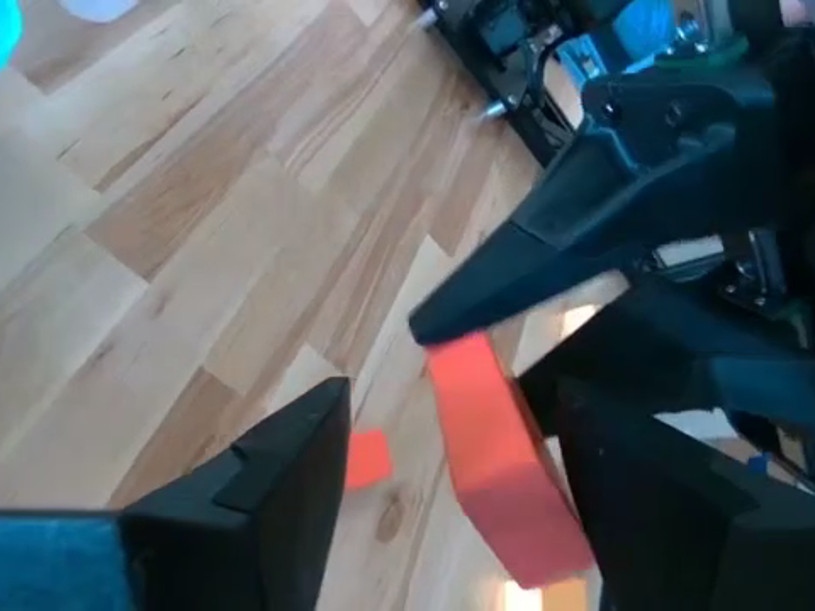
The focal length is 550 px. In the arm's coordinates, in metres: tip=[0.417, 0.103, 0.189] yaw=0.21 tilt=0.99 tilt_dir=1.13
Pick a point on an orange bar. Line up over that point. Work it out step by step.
Orange bar: pixel (505, 477)
Where the gripper would land: (463, 406)
Offset right in the image ≈ -0.007 m, ignoring height (the point only appears right of the landing spot because of the viewpoint)
Offset up in the image ≈ -0.016 m
Image right, in the arm's axes = (cos(yaw), sin(yaw)) = (cos(0.21), sin(0.21)) = (0.978, 0.208)
Image up, in the arm's axes = (-sin(yaw), cos(yaw)) = (-0.208, 0.978)
Move = offset right * image right + offset up * image up = -0.007 * (0.978, 0.208) + (-0.016) * (-0.208, 0.978) = (-0.004, -0.017) m
New position = tip + move = (0.417, 0.103) + (-0.004, -0.017) = (0.413, 0.086) m
Length of the move = sqrt((-0.004)^2 + (-0.017)^2) = 0.017 m
Lined up before moving (within 0.02 m)? 0.017 < 0.02, so yes
